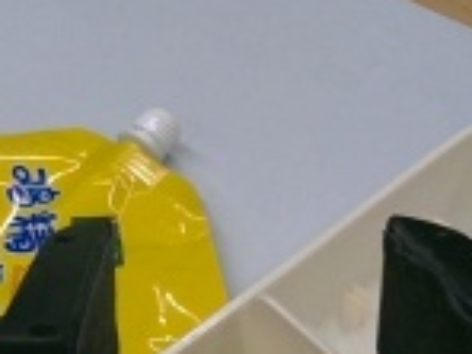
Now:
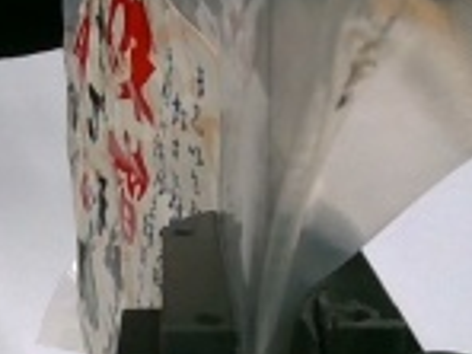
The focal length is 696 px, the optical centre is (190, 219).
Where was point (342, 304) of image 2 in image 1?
on the gripper
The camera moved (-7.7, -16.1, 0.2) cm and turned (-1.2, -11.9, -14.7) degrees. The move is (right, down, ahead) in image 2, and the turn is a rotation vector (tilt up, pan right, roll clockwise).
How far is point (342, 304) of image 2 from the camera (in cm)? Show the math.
In image 1: it moves with the camera, so can't triangulate
Estimated depth ~ 7.8 cm
